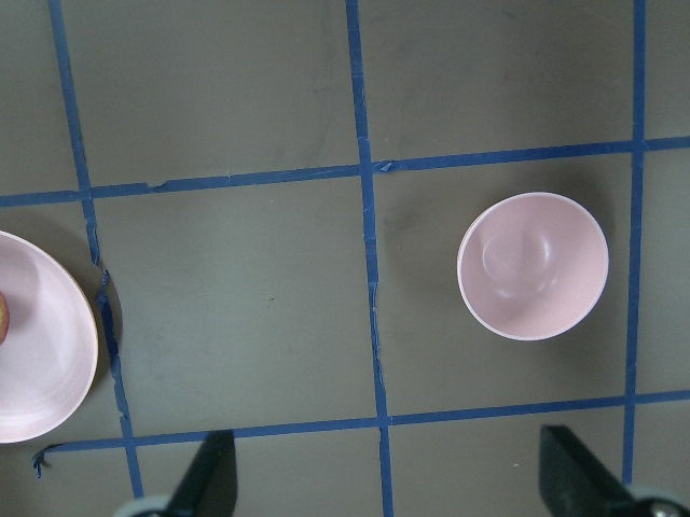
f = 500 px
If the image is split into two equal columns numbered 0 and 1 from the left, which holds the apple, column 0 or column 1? Column 0
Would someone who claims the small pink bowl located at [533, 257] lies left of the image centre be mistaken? Yes
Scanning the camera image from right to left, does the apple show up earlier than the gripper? No
